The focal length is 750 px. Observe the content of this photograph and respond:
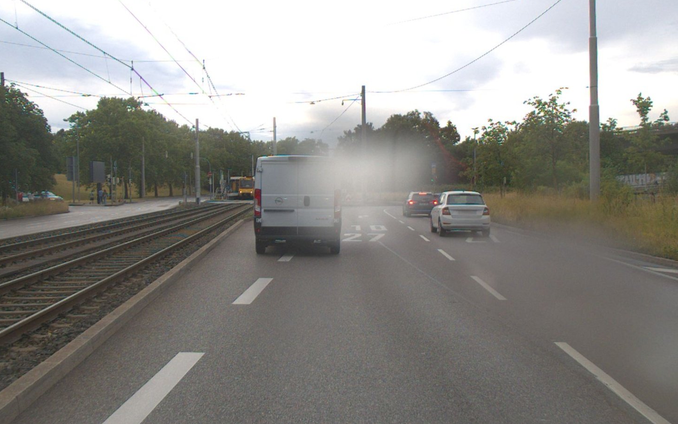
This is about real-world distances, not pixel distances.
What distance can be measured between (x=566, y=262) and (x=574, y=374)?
9387 mm

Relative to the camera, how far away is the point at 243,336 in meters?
7.47

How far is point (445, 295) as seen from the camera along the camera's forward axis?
10259 millimetres

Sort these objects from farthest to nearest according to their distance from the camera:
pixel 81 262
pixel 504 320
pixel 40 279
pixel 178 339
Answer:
pixel 81 262, pixel 40 279, pixel 504 320, pixel 178 339

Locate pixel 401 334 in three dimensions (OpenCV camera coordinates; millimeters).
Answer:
(621, 1167, 7596)

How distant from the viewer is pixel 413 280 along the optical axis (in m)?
12.0

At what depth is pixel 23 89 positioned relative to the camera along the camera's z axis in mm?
63714

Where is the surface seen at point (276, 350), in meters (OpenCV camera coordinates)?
(-0.56, 1.19, 6.83)

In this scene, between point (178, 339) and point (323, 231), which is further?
point (323, 231)

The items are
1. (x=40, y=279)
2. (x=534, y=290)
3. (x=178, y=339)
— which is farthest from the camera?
(x=40, y=279)

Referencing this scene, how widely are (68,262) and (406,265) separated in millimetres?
6702

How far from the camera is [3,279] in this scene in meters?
12.7

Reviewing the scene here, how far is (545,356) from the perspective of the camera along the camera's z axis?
22.1 ft

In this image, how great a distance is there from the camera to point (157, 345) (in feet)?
22.8

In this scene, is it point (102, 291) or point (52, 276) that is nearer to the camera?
point (102, 291)

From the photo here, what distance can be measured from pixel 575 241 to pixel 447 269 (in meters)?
8.27

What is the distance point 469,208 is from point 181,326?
17299 mm

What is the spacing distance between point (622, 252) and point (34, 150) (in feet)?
157

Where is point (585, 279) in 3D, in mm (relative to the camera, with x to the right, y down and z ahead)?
(3992, 1036, 12405)

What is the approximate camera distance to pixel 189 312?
8754mm

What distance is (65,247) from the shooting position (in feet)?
65.2

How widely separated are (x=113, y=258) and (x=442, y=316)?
9861 millimetres

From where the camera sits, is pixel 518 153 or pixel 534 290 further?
pixel 518 153
